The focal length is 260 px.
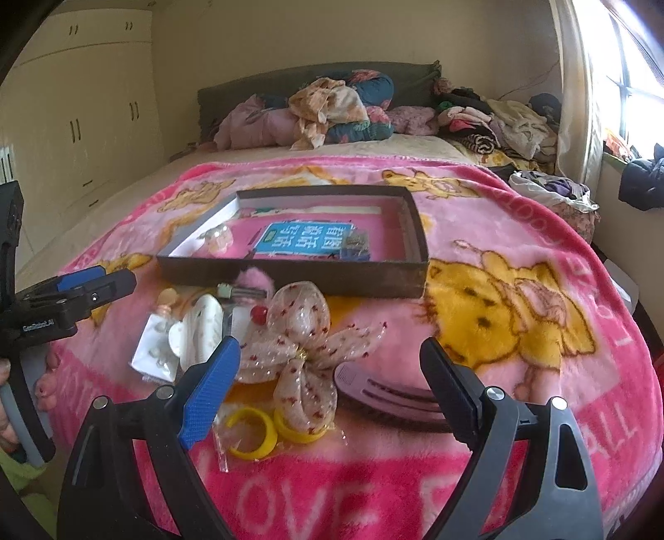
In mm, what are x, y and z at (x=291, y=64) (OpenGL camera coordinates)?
(-339, 1848, -1690)

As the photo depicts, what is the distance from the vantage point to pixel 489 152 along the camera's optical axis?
1199 millimetres

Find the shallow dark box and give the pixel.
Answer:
(291, 276)

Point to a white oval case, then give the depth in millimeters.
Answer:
(203, 328), 181 millimeters

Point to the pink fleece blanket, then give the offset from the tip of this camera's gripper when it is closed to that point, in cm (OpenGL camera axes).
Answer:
(519, 258), offset (24.5, 5.5, -13.5)

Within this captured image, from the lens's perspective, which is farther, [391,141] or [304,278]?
[391,141]

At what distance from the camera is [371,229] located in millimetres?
340

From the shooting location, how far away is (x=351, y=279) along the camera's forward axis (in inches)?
8.77

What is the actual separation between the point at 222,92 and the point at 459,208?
2.375 metres

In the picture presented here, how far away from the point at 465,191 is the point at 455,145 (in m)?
1.096

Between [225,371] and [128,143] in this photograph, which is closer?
[225,371]

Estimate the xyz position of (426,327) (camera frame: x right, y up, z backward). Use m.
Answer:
(0.080, -0.045, -0.197)

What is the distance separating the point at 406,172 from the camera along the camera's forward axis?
1.883ft

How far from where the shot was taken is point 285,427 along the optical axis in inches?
5.19

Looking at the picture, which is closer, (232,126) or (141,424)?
(141,424)

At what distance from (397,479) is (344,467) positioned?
0.033 metres

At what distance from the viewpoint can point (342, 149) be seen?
96.7 cm

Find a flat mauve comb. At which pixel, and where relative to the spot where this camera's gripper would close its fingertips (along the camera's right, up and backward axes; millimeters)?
(386, 391), offset (36, -40, -21)

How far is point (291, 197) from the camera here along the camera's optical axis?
1.389 ft

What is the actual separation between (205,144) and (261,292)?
2.059 meters

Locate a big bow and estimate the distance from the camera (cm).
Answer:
(299,345), 16.9 cm

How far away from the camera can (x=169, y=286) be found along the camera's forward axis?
27.1 cm
